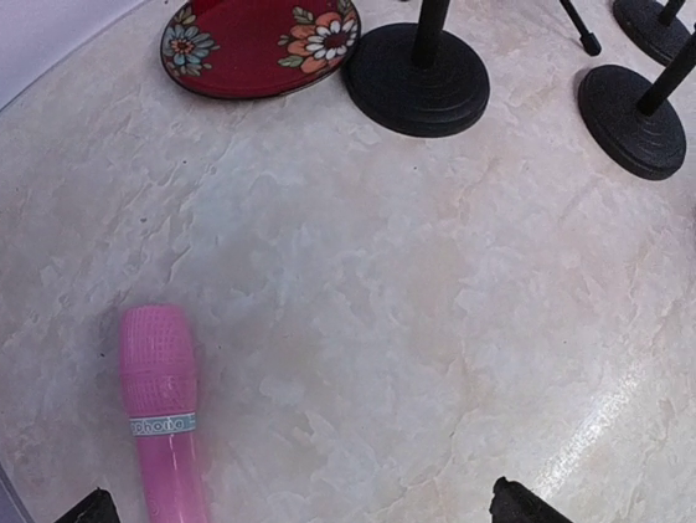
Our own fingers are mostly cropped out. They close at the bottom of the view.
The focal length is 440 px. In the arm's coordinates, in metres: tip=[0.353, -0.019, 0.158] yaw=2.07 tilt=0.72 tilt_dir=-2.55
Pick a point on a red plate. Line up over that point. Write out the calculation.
Red plate: pixel (256, 31)
Where the gripper would land: (327, 455)
Error right in the image: about -0.044 m
Error up in the image: about 0.316 m
Image right, in the arm's axes = (cos(yaw), sin(yaw)) = (cos(2.07), sin(2.07)) = (-0.479, 0.878)
Image up, in the arm's axes = (-sin(yaw), cos(yaw)) = (-0.878, -0.479)
Move = error right * image right + error up * image up = -0.044 * (-0.479, 0.878) + 0.316 * (-0.878, -0.479) = (-0.256, -0.190) m
Target = tip + move = (0.353, -0.019) + (-0.256, -0.190) = (0.097, -0.209) m
Distance to move = sqrt((-0.256)^2 + (-0.190)^2) = 0.319 m
Lined up before the move (within 0.02 m)? 0.319 >= 0.02, so no
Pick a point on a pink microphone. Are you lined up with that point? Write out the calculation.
Pink microphone: pixel (163, 435)
Where the gripper would land: (327, 455)
Error right in the image: about -0.085 m
Error up in the image: about 0.012 m
Image right, in the arm's axes = (cos(yaw), sin(yaw)) = (cos(2.07), sin(2.07)) = (-0.479, 0.878)
Image up, in the arm's axes = (-sin(yaw), cos(yaw)) = (-0.878, -0.479)
Move = error right * image right + error up * image up = -0.085 * (-0.479, 0.878) + 0.012 * (-0.878, -0.479) = (0.030, -0.080) m
Target = tip + move = (0.353, -0.019) + (0.030, -0.080) = (0.383, -0.099) m
Distance to move = sqrt(0.030^2 + (-0.080)^2) = 0.085 m
Lined up (within 0.02 m)? 0.085 >= 0.02, so no
